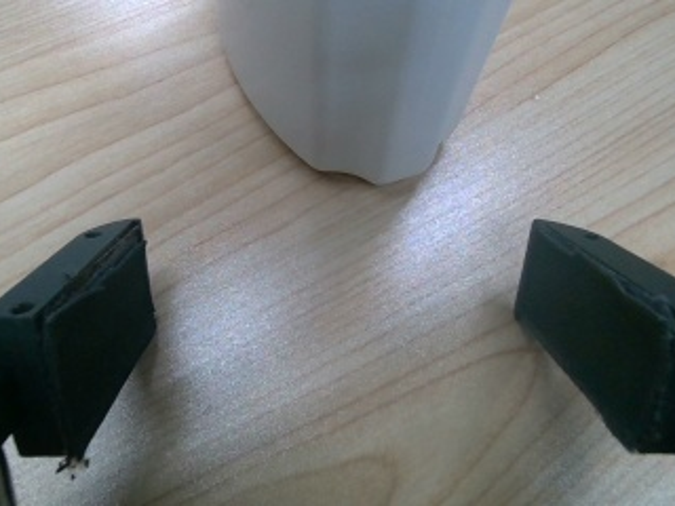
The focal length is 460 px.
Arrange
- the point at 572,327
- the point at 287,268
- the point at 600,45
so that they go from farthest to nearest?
1. the point at 600,45
2. the point at 287,268
3. the point at 572,327

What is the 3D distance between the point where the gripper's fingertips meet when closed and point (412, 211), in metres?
0.020

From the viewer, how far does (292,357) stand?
0.097 metres

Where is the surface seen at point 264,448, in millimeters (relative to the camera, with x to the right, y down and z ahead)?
(-14, 38, 89)

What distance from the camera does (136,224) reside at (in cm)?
8.4

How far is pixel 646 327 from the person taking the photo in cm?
6.7

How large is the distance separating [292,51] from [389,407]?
2.93 inches

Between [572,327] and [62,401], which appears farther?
[572,327]

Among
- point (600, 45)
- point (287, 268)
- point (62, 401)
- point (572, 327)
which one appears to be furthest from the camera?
point (600, 45)

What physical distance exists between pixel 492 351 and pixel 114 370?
7.6cm

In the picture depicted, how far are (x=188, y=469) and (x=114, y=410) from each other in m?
0.019

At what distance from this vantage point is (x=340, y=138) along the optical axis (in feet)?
0.341

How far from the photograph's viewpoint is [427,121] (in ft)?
0.331

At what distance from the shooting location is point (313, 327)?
100 millimetres

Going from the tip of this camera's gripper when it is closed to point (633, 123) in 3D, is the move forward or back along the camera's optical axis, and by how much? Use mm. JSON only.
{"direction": "forward", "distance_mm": 21}

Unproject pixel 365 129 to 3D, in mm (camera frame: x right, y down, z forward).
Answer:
(6, -27, 100)

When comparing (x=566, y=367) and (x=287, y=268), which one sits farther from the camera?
(x=287, y=268)

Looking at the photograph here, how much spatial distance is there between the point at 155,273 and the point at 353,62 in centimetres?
6.2

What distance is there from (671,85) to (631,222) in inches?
2.09

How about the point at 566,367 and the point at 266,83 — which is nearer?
the point at 566,367

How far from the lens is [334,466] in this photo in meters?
0.089

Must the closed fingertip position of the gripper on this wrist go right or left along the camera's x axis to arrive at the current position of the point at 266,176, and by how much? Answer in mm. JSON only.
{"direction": "left", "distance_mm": 20}

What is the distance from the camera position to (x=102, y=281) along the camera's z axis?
70 millimetres

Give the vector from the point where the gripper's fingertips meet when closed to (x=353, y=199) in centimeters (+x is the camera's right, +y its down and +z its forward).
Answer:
(0.2, -1.5, 0.3)

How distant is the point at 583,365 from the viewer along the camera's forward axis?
8.0 centimetres

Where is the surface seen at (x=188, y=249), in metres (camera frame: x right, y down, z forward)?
(-0.035, -0.001, 0.105)
